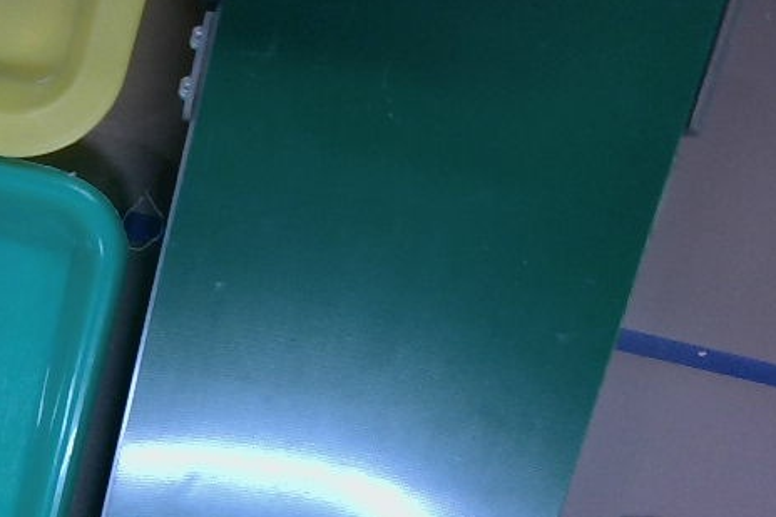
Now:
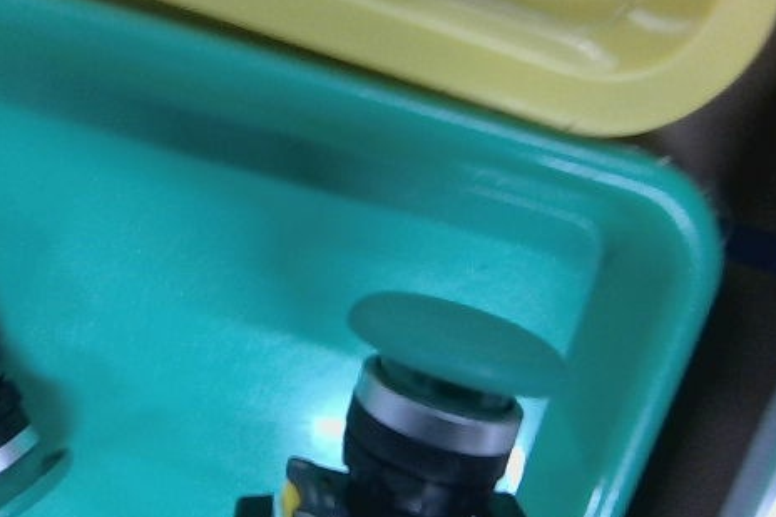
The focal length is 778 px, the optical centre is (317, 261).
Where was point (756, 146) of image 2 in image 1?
[175, 165]
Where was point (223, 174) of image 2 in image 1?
out of view
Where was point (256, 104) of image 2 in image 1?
out of view
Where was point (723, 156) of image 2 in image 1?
[152, 172]
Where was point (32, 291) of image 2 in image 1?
out of view
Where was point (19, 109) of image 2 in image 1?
out of view
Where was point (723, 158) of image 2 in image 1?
[152, 174]
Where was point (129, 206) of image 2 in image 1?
out of view
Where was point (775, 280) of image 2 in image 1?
hidden
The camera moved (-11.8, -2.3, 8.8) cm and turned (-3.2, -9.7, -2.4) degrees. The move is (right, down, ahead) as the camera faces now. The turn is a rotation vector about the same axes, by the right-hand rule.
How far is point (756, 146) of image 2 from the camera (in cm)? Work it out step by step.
Same point in image 1: (175, 165)
Lens distortion: small
Without the rotation = (175, 165) rotated by (3.2, 9.7, 2.4) degrees = (313, 119)
Disparity in x = 313 - 756 = -443 px
Pixels from centre = 313 - 317 = -4 px
Depth = (focal length * move right - pixels from centre * move ahead) / disparity = (778 * (-11.8) - (-4) * 8.8) / (-443) = (-9180.4 - (-35.2)) / (-443) = -9145.2 / (-443) = 20.6 cm
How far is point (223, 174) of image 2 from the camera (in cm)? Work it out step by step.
Same point in image 1: out of view, so can't triangulate
Estimated depth: about 21.1 cm
